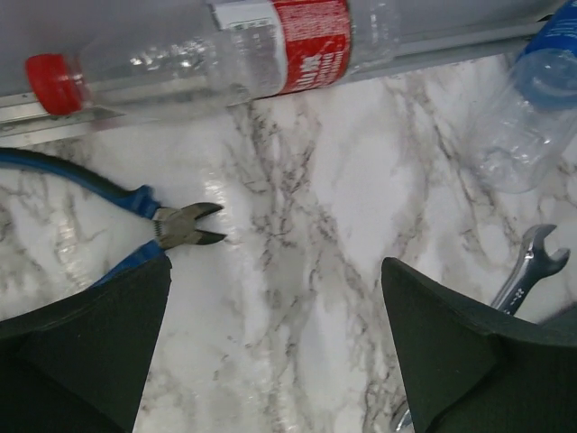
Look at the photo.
Someone ordered these by distance from the lens, farthest first: the bottle @ (187, 60), then the wrench @ (535, 265). Is that correct or wrong?
A: correct B: wrong
B
To grab the wrench @ (535, 265) from the side while staying clear of the bottle @ (187, 60), approach from its left or right side, camera's view?
A: left B: right
B
Seen from the wrist camera, if the wrench @ (535, 265) were carried over to a box held by the gripper, which way would the wrench @ (535, 265) move, left or right?
A: left B: right
A
If the image is read out row by row starting from the top, is the bottle @ (187, 60) reached after the wrench @ (535, 265)?
A: yes B: no
B
In a depth map from this camera where larger values mean farther, would the wrench @ (535, 265) have a larger value than the bottle @ (187, 60)?
A: yes B: no
A
